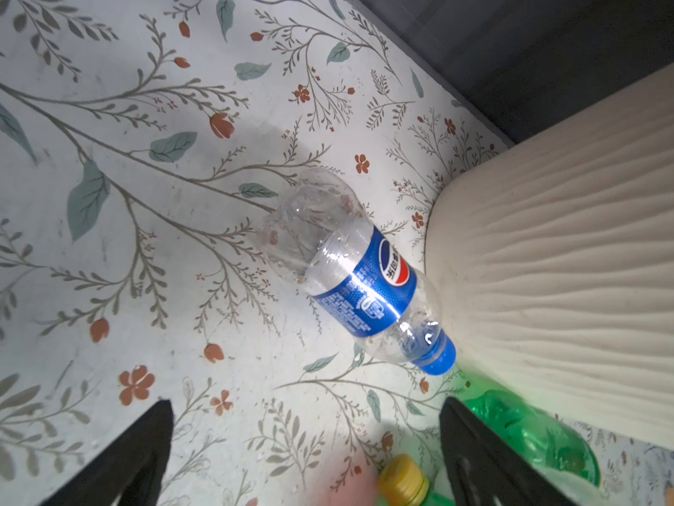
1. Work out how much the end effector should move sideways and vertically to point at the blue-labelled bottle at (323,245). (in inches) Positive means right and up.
0.5, 0.9
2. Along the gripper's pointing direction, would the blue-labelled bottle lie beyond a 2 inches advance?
yes
